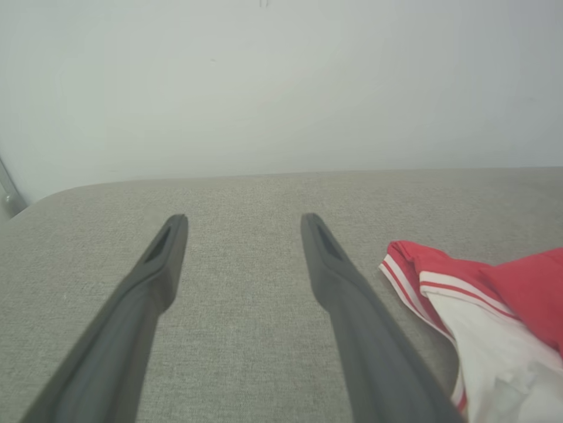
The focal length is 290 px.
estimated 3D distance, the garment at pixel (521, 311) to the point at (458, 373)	2.6 in
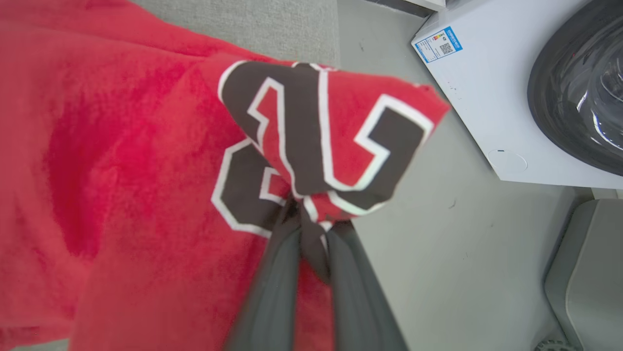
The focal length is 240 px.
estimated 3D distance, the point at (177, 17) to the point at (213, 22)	0.8 in
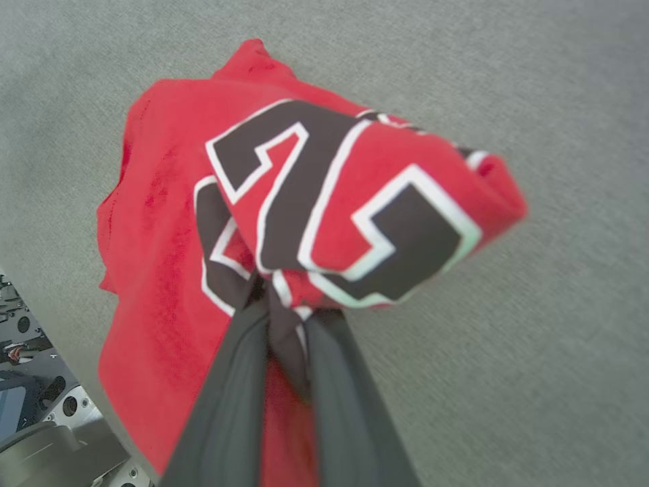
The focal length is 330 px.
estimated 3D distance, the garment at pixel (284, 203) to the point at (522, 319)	6.2 in
